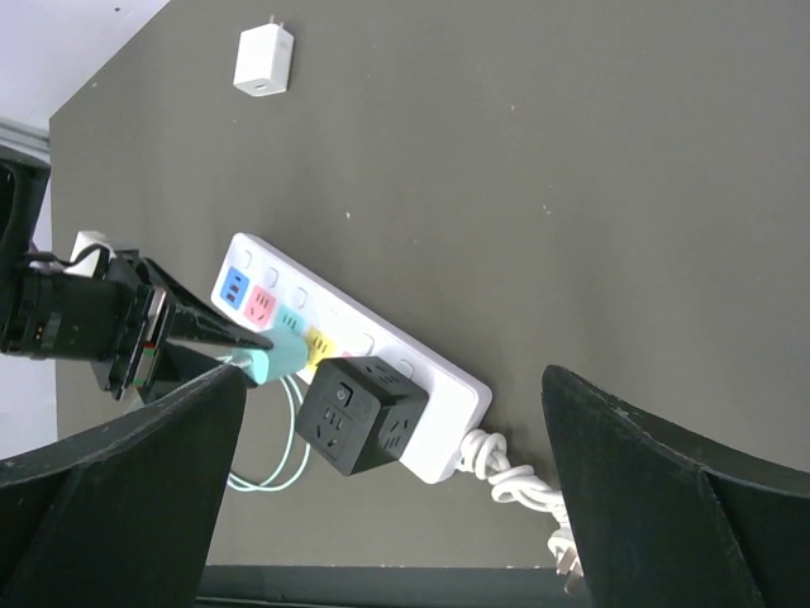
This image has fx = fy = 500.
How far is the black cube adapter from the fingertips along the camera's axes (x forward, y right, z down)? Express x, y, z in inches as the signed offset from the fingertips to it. (6.6, -1.0, 1.8)
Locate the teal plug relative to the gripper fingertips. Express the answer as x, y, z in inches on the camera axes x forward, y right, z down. (8.8, -4.0, 0.9)
